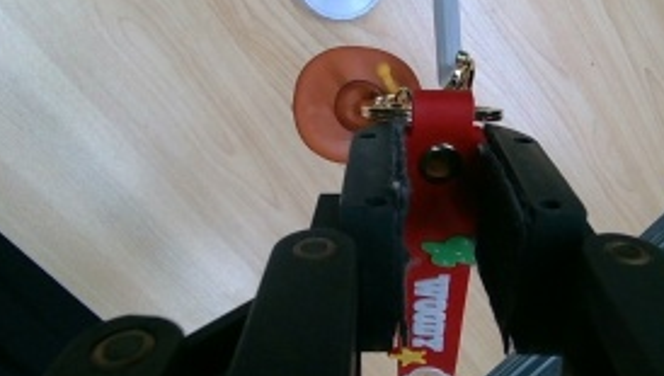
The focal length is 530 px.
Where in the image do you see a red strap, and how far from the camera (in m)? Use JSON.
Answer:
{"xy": [439, 224], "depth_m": 0.111}

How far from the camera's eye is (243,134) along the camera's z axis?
1.172ft

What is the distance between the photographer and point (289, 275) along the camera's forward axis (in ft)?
0.230

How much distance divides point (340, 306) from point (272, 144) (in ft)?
0.998

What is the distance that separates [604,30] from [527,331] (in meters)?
0.379

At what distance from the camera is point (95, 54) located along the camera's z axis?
33.0 centimetres

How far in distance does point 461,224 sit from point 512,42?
303 mm

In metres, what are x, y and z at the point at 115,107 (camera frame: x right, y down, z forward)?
(-0.132, -0.050, 0.340)

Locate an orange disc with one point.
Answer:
(330, 107)

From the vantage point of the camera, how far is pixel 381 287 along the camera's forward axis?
0.273ft

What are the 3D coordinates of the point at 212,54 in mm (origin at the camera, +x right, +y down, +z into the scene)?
(-75, -85, 340)

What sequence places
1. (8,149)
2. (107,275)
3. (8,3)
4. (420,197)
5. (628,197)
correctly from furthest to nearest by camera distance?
(628,197), (107,275), (8,149), (8,3), (420,197)

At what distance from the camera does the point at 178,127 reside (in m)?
0.349

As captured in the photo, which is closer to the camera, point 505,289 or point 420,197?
point 505,289

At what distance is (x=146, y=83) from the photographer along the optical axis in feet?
1.112

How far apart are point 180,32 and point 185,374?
0.993ft

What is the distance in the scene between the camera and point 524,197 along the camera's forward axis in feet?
0.253

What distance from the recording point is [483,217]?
0.322ft

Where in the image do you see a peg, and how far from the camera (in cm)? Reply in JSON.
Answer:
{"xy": [442, 10], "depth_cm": 15.2}

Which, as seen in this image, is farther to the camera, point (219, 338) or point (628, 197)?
point (628, 197)
